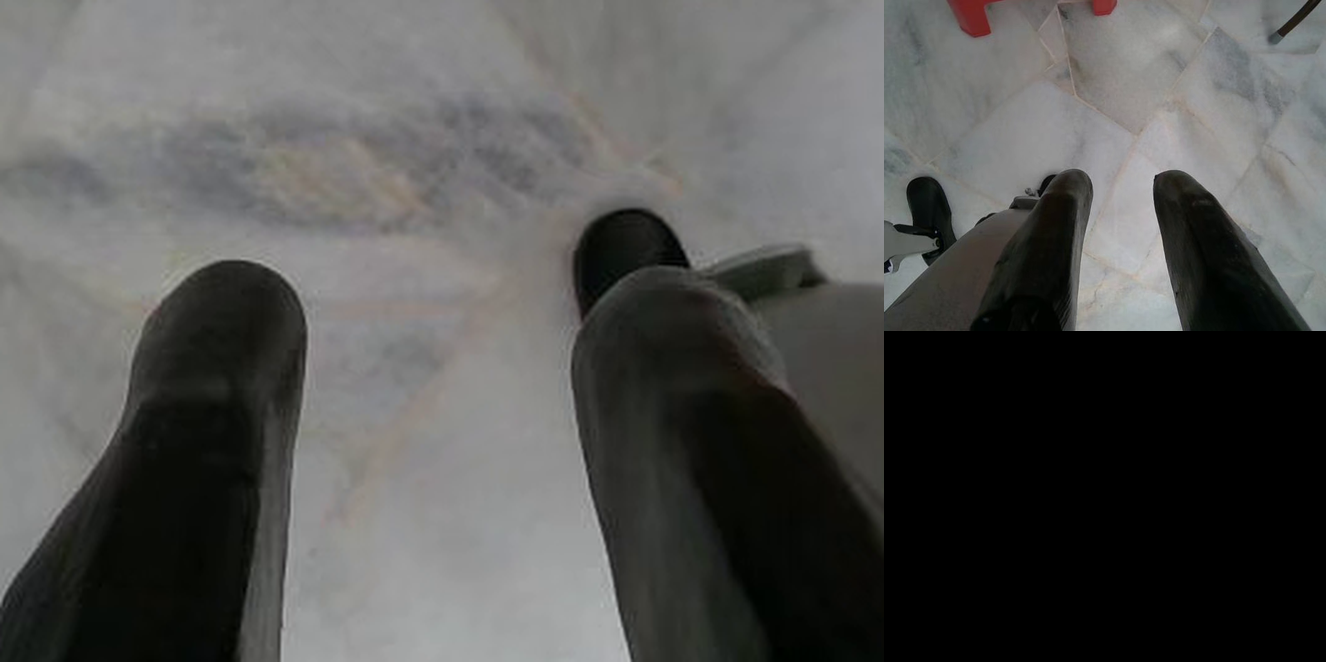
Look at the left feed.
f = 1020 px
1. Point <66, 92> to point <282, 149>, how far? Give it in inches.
Best guess: 5.8 inches.
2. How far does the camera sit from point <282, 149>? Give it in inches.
I'd estimate 24.7 inches.
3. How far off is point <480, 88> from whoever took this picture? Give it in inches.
Estimated at 24.3 inches.
